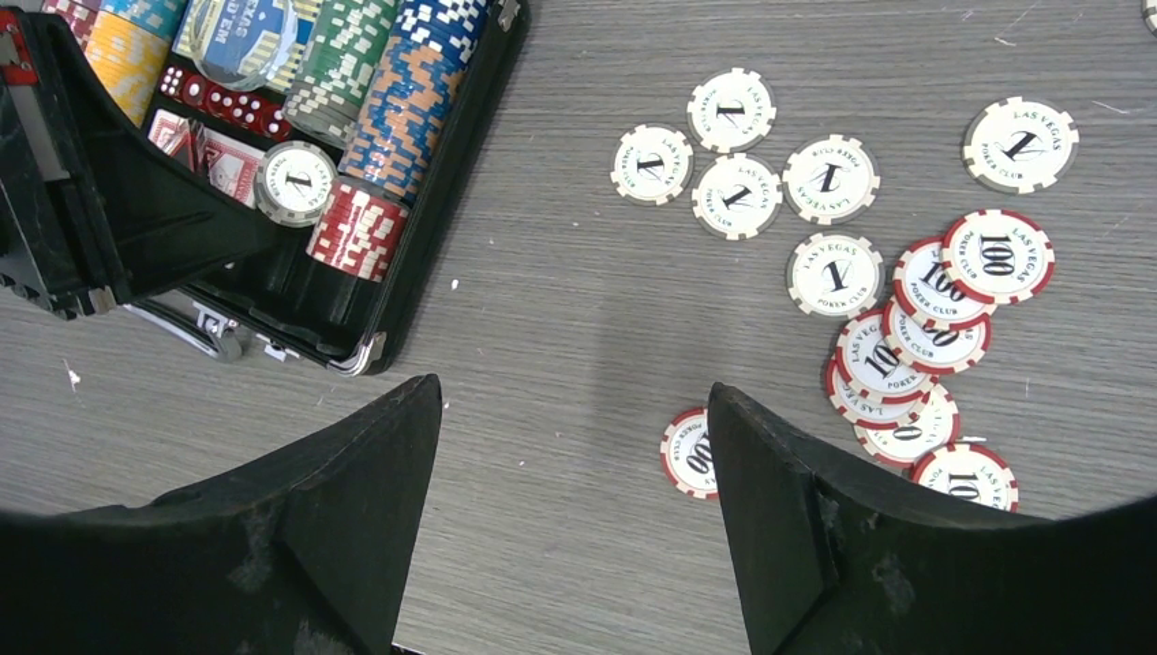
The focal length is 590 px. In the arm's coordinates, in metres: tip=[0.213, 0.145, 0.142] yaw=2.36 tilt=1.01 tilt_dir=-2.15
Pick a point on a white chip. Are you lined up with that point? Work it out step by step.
White chip: pixel (737, 197)
Going straight down, the gripper lands at: (660, 391)
Gap right in the picture ~ 0.036 m
Gap up in the picture ~ 0.088 m
Picture right, in the arm's axes = (cos(yaw), sin(yaw)) = (cos(2.36), sin(2.36)) = (-0.710, 0.704)
Picture up, in the arm's axes = (-sin(yaw), cos(yaw)) = (-0.704, -0.710)
Move = gap right * picture right + gap up * picture up = 0.036 * (-0.710, 0.704) + 0.088 * (-0.704, -0.710) = (-0.088, -0.037) m
New position = tip + move = (0.213, 0.145) + (-0.088, -0.037) = (0.125, 0.108) m
Length of the move = sqrt((-0.088)**2 + (-0.037)**2) = 0.095 m
Lined up (within 0.02 m)? 0.095 >= 0.02, so no
